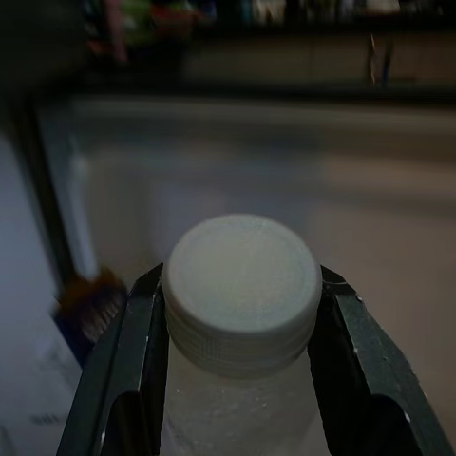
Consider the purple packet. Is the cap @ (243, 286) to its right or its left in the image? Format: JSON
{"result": "right"}
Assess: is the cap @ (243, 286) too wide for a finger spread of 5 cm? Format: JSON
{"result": false}
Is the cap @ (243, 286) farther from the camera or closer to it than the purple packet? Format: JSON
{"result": "closer"}
